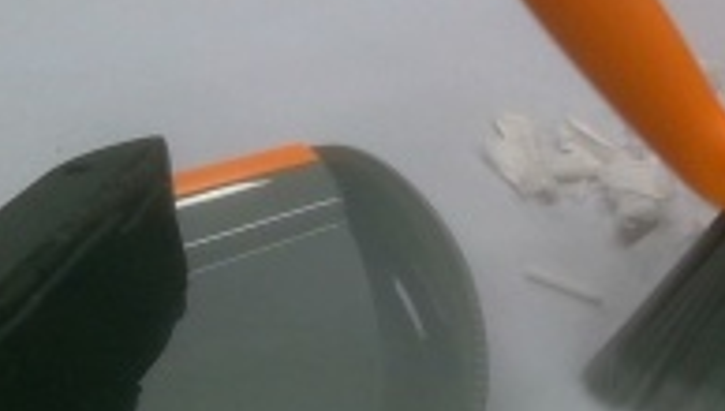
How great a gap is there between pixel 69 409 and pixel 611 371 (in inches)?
6.62

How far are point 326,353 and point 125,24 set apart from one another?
6.95 inches

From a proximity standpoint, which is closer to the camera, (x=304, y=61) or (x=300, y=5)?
(x=304, y=61)

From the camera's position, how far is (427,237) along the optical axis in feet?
0.694

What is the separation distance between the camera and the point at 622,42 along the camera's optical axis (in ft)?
0.549

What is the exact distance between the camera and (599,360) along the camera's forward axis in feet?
0.720

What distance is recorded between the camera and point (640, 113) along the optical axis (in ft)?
0.575

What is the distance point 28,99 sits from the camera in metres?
0.284

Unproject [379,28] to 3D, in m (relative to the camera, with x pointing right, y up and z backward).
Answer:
(0.008, 0.076, -0.343)

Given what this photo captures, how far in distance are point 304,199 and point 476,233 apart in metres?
0.054

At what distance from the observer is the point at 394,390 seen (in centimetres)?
20.5

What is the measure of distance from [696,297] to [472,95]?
131 millimetres

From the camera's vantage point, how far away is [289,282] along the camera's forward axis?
0.750ft

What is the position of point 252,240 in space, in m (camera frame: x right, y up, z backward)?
(-0.030, -0.009, -0.237)

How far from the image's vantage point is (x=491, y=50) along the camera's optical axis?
1.109 ft

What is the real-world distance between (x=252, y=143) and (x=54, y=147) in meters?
0.060

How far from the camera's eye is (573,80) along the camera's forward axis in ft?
1.069

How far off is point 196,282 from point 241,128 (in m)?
0.073

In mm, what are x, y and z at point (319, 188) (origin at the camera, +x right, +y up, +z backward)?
(-12, 6, -252)
